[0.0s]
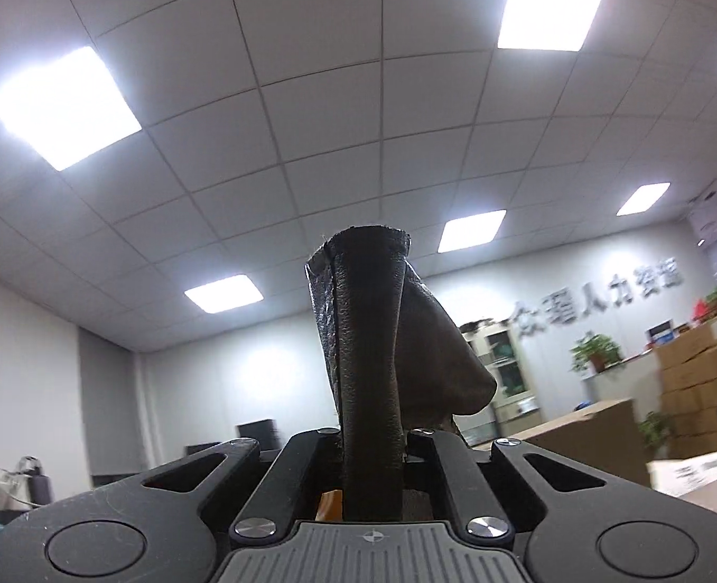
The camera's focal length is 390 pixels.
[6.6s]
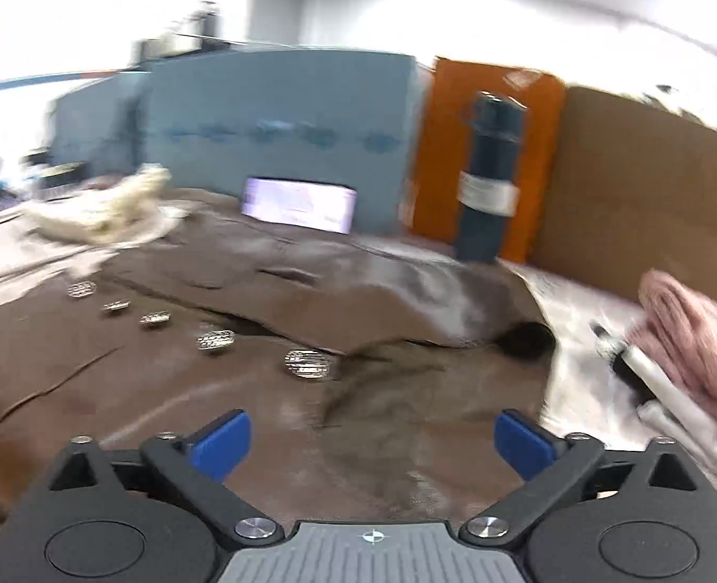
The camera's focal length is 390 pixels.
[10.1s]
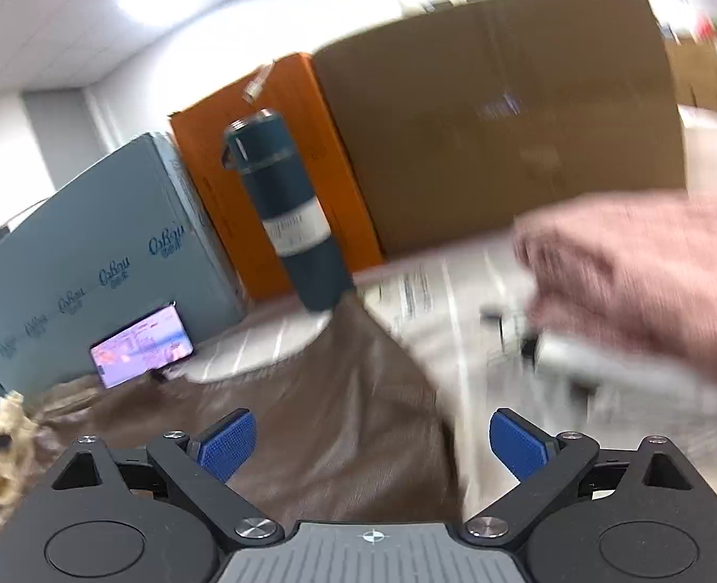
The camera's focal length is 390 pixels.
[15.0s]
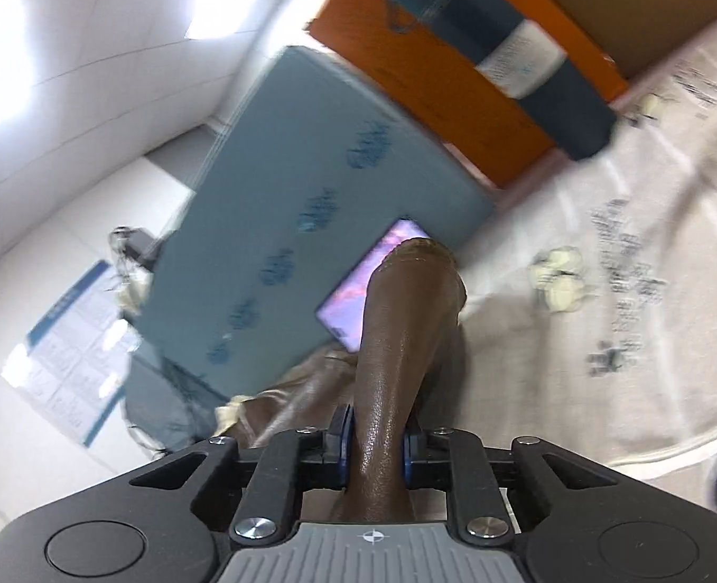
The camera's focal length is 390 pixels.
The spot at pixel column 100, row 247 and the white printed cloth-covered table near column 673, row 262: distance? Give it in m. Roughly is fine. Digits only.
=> 3.2
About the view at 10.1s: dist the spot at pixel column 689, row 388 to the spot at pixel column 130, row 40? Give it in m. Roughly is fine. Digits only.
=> 4.3
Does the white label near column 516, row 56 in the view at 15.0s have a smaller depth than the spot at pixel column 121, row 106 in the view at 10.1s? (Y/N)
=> Y
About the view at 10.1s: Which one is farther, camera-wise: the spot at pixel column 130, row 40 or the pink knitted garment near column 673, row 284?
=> spot at pixel column 130, row 40
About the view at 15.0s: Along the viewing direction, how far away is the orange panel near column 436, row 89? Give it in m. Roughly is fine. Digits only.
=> 0.3
